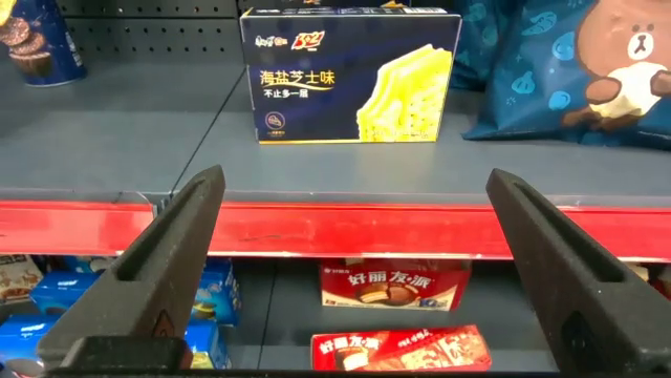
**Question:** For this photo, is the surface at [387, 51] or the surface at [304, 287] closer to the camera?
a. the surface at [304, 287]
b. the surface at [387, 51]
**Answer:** b. the surface at [387, 51]

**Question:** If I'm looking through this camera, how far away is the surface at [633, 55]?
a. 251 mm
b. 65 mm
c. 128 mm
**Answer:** a. 251 mm

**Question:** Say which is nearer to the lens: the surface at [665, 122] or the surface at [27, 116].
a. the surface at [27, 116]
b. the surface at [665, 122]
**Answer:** b. the surface at [665, 122]

